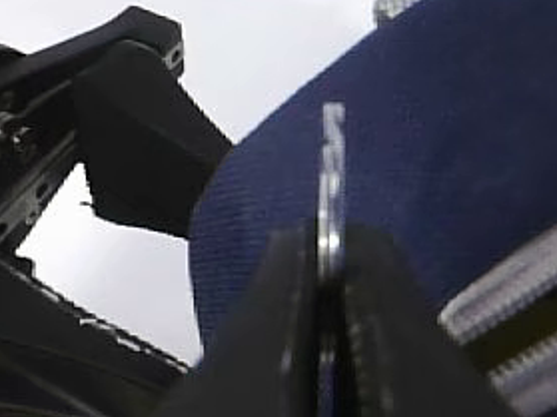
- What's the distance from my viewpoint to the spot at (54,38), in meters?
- 0.677m from the camera.
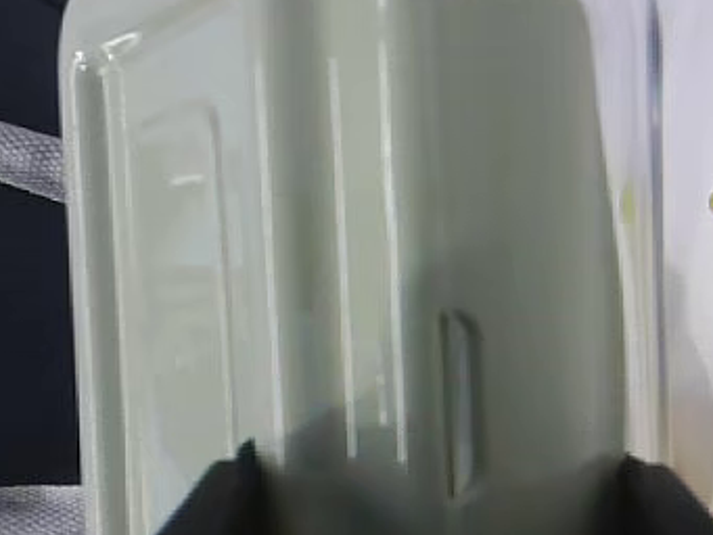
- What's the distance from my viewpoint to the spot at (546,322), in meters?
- 0.103m from the camera.
